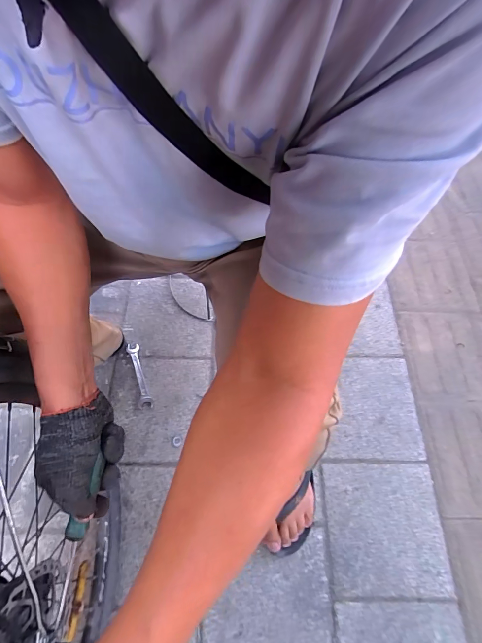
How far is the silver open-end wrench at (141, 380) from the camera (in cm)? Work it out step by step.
Edges: (131, 344), (147, 408)
Physical size parallel to the image plane ~ 16.3 cm
Size in pixels = sqrt((147 - 131)**2 + (408 - 344)**2) = 66 px
Focal length ~ 330 px
Distance = focal length * physical size / size in pixels = 330 * 16.3 / 66 = 81.5 cm
